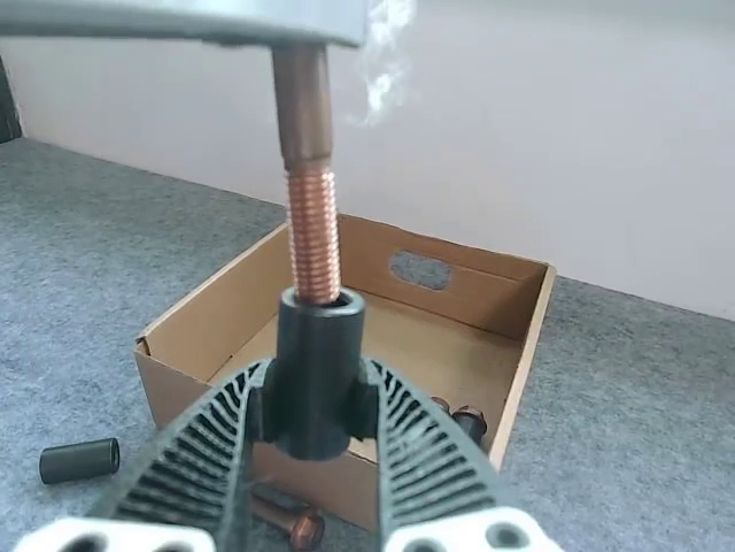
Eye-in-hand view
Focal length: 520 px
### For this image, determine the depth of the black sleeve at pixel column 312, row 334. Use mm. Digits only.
102

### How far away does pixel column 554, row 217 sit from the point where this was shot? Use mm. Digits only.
439

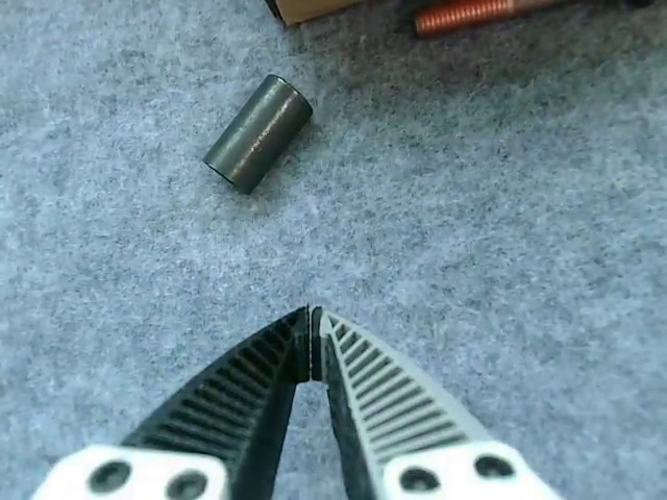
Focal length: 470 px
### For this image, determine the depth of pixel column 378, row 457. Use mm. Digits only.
80

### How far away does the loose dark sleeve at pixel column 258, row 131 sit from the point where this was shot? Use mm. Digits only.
138

